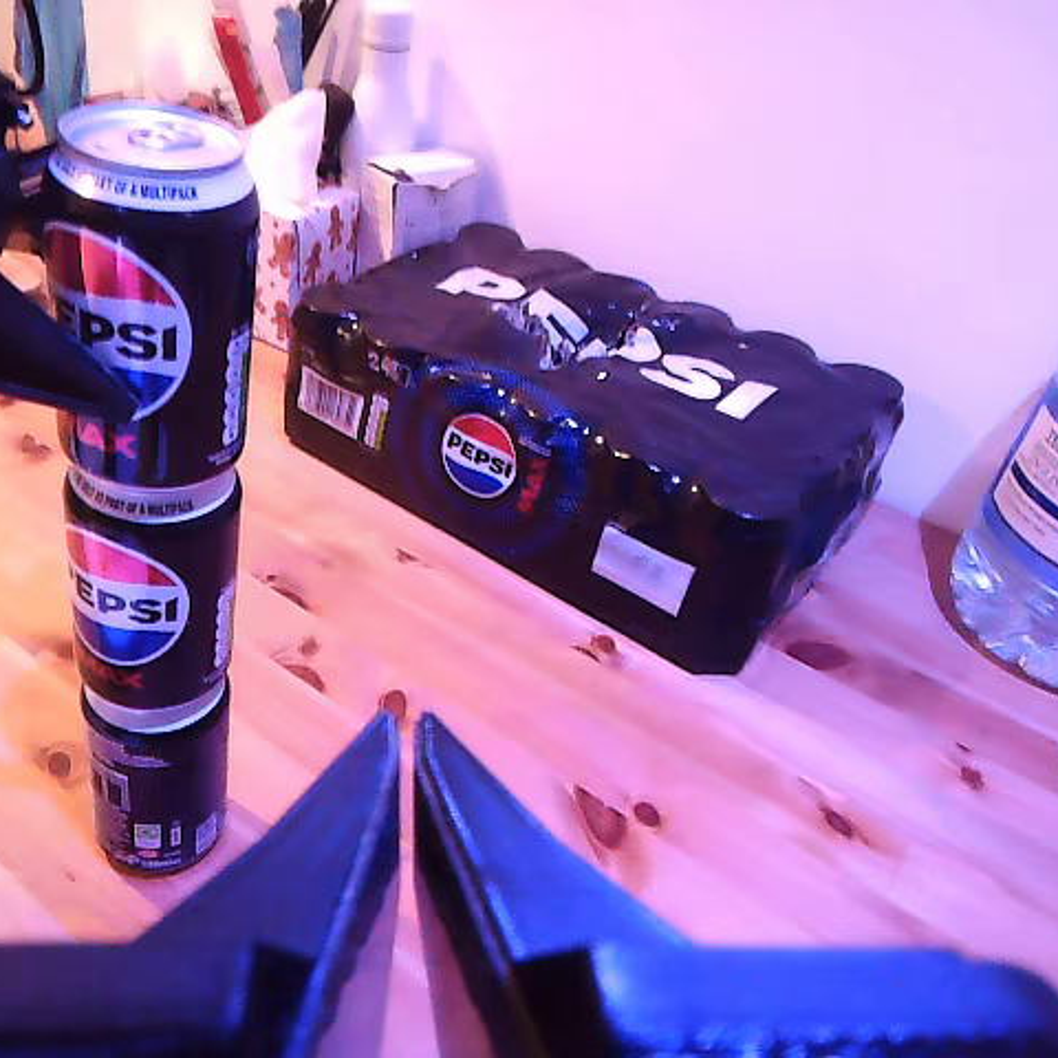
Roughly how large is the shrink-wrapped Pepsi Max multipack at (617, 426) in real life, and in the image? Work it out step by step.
True size ≈ 38.3 cm
Edge pixels: (359, 279), (834, 549)
Size in the image = √((834 - 359)² + (549 - 279)²) = 546 px
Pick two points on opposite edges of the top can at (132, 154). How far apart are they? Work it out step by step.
True size ≈ 5.4 cm
Edge pixels: (58, 143), (248, 172)
Size in the image = √((248 - 58)² + (172 - 143)²) = 192 px
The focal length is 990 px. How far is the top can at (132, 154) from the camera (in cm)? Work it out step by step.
Distance = focal length · true size / size in the image = 990 · 5.4 / 192 = 27.8 cm
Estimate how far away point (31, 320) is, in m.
0.297
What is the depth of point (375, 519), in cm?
71.8
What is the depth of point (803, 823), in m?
0.542
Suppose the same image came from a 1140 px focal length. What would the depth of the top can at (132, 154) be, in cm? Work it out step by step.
Distance = focal length · true size / size in the image = 1140 · 5.4 / 192 = 32.1 cm
